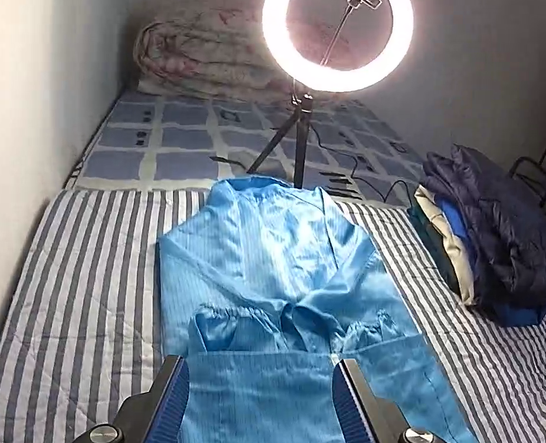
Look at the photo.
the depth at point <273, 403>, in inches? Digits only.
12.2
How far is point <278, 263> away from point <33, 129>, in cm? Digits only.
42.5
